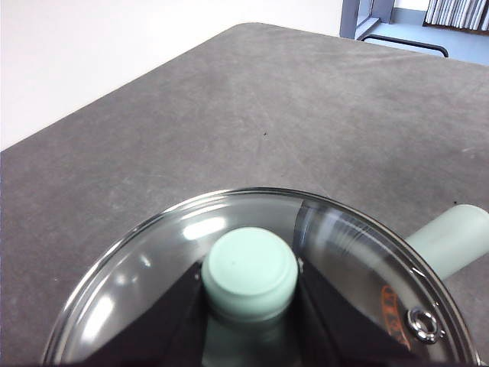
closer to viewer the mint-green knob at (250, 264) vs the lid at (369, 264) = The mint-green knob.
the mint-green knob at (250, 264) real width = 2.8 centimetres.
